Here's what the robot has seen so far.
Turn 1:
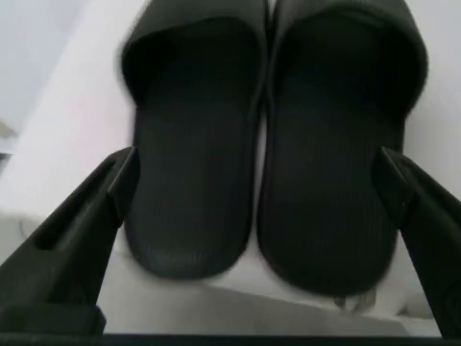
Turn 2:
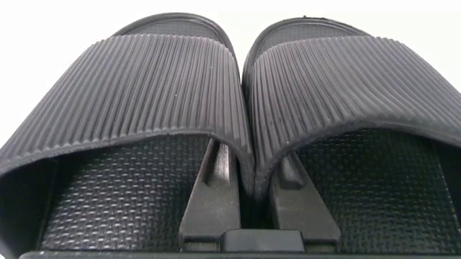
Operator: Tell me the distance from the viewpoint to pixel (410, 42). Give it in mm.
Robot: 229
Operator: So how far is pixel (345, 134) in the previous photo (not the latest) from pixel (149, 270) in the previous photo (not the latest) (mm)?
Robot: 154
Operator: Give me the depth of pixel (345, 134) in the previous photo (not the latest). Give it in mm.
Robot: 207
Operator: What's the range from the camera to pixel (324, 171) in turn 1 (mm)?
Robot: 203
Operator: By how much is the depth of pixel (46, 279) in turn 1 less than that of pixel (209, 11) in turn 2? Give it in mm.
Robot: 156
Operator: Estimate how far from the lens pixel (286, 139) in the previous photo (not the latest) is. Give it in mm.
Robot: 211
